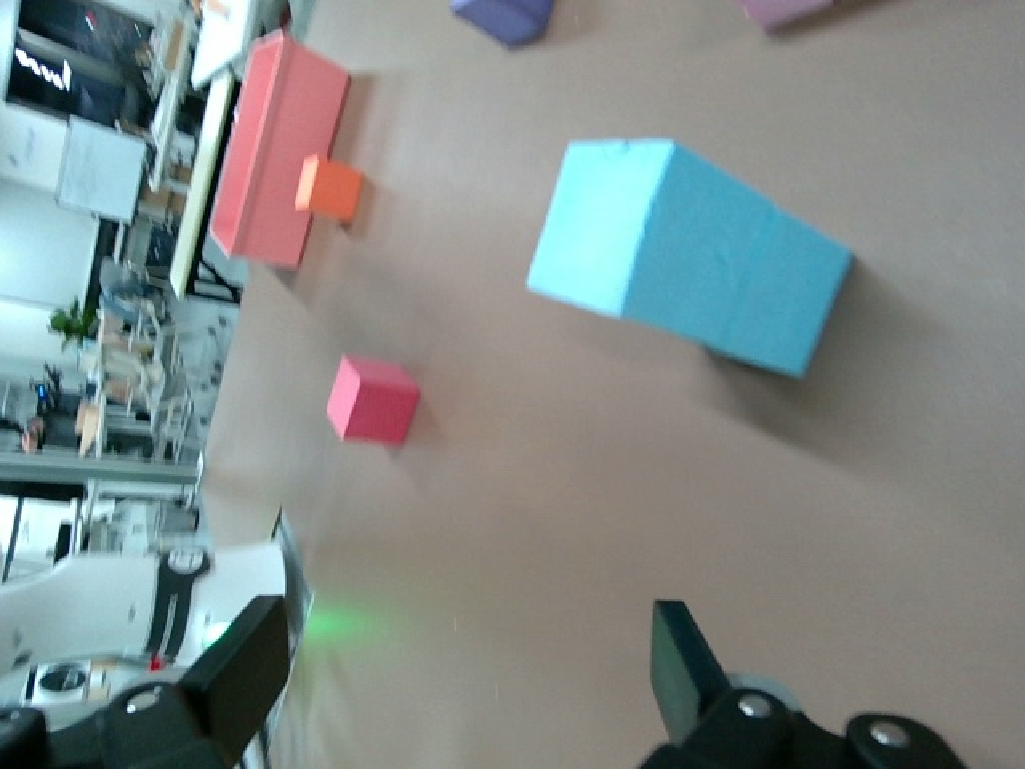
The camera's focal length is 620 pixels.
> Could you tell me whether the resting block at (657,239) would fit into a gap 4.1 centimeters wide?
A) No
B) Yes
A
